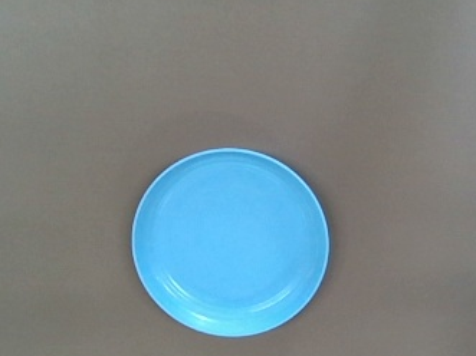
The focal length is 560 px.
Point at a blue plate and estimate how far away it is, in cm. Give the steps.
Location: (229, 230)
Endpoints: (133, 242), (328, 242)
Span in the image = 328 − 133 = 195 px
Physical span ≈ 20.0 cm
Distance = focal length × physical span ÷ span in the image = 560 × 20.0 ÷ 195 = 57.4 cm
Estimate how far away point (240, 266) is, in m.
0.583
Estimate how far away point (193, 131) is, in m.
0.556
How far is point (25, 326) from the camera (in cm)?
61.9
